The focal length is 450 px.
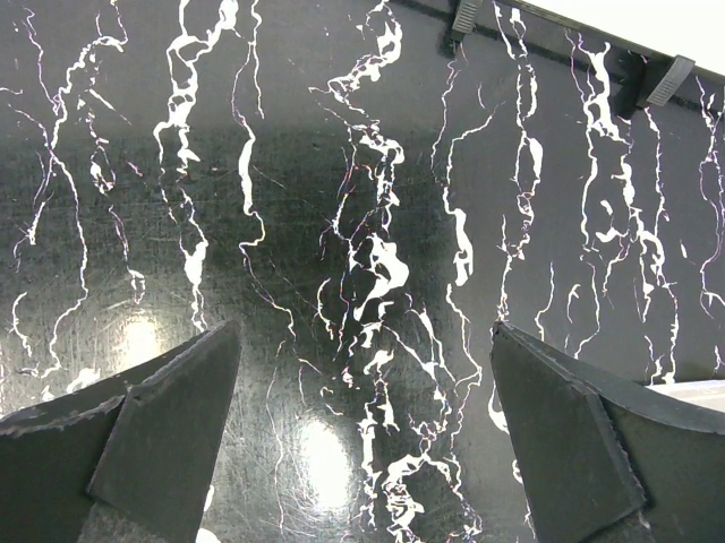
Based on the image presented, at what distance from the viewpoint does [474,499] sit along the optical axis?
12.31 inches

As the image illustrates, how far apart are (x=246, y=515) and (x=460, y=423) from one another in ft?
0.52

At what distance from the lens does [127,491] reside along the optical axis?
0.267ft

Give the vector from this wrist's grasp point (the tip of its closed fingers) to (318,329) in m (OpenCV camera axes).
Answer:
(-0.030, 0.016, 0.147)

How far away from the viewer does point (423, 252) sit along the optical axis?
303 millimetres

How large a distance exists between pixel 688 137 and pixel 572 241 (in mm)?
118

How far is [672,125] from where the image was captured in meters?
0.32

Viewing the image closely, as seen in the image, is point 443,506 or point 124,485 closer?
point 124,485

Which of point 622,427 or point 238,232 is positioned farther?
point 238,232

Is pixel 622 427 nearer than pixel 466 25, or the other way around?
pixel 622 427

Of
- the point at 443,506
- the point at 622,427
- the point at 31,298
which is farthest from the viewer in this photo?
the point at 443,506

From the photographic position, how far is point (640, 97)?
1.021 feet

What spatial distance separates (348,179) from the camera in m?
0.29

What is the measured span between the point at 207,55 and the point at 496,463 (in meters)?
0.34

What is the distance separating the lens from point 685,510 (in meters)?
0.06

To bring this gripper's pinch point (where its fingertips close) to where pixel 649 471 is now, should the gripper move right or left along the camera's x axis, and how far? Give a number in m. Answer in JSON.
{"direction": "right", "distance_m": 0.044}

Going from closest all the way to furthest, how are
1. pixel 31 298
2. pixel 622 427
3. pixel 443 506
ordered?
1. pixel 622 427
2. pixel 31 298
3. pixel 443 506

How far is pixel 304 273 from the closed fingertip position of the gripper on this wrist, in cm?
15.2

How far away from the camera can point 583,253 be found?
316mm

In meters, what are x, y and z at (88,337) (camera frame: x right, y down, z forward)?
(-0.177, 0.039, 0.280)

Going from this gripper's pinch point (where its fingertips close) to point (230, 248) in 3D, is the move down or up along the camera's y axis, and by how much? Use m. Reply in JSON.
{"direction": "up", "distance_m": 0.038}

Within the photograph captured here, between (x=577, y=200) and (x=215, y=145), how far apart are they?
0.25m

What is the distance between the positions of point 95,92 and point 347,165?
16.4cm

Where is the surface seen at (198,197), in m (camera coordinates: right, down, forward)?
(-0.108, -0.051, 0.285)

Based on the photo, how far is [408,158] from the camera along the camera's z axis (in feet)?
0.98

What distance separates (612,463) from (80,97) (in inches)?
13.01

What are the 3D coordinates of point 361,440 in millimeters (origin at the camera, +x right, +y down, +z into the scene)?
(-3, 112, 302)
